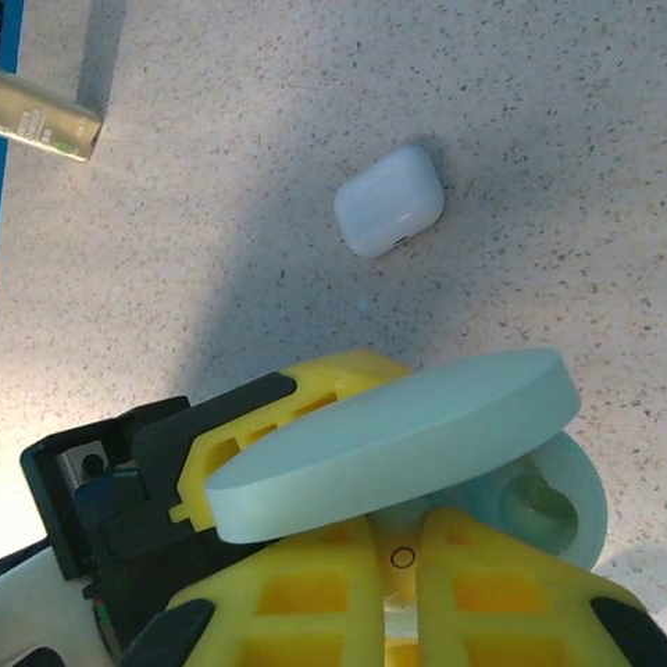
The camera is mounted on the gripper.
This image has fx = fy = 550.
Operator: Looking at this photo, what's the depth of the pale green charging case located at (405, 445)? Give it in centimetres. Round it. Format: JSON
Robot: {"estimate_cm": 7}
Operator: What width must the gripper clear to close on the small white case located at (389, 202)? Give it in centimetres. Round it. Format: JSON
Robot: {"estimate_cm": 6}
Operator: please estimate depth for the small white case located at (389, 202)
Give it in centimetres. Round it. Format: JSON
Robot: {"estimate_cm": 28}
